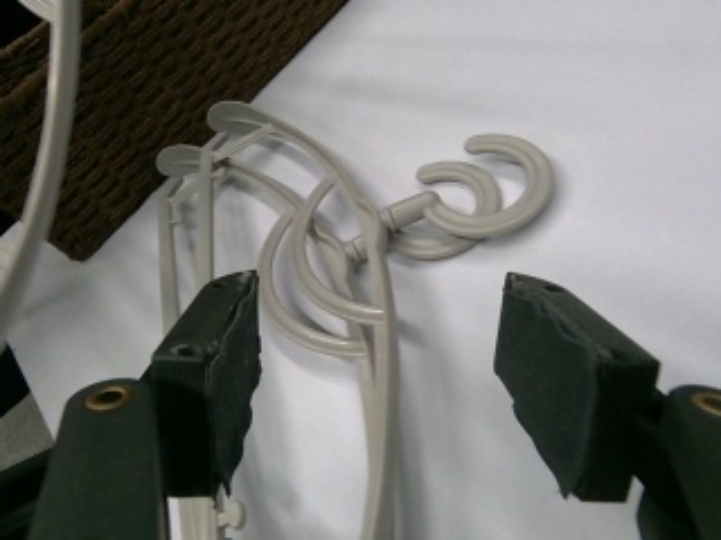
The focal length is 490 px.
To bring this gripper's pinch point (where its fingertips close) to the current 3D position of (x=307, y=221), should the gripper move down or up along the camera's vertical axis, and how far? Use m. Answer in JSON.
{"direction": "up", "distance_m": 0.034}

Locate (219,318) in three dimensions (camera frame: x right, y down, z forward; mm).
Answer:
(-24, 8, 81)

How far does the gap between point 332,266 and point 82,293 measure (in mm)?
232

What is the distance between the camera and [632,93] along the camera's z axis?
25.3 cm

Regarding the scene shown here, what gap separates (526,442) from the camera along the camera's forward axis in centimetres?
18.0

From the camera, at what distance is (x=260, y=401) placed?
0.240 m

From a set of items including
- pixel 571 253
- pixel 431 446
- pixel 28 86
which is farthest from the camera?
pixel 28 86

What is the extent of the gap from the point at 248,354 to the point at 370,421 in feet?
0.413

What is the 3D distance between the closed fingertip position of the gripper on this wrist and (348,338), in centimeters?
11.7

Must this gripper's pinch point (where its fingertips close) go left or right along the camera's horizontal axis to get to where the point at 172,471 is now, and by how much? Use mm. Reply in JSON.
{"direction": "left", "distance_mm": 30}

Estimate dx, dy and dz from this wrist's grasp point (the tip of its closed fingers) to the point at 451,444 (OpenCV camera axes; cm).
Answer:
(3.3, 6.1, 7.8)

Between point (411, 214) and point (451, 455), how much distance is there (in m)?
0.114

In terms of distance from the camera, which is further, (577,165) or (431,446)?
(577,165)

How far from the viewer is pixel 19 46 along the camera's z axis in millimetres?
489

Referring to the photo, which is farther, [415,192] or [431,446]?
[415,192]

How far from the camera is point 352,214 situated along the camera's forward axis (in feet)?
0.951

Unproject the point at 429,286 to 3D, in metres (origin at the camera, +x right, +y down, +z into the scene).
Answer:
(0.033, 0.008, 0.237)

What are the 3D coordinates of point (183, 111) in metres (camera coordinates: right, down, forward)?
(-0.148, -0.133, 0.400)

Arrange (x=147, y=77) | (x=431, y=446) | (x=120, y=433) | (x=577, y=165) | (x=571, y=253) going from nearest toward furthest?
1. (x=120, y=433)
2. (x=431, y=446)
3. (x=571, y=253)
4. (x=577, y=165)
5. (x=147, y=77)

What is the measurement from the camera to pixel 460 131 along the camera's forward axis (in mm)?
292

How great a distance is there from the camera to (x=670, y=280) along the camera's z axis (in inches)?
7.55

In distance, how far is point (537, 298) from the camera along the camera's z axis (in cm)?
9.1

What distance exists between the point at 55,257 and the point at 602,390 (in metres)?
0.469

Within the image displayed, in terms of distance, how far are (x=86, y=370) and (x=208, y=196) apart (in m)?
0.141

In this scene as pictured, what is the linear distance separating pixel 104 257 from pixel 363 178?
23.0 centimetres

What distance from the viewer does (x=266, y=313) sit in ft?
0.893

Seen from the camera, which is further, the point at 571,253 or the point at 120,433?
the point at 571,253
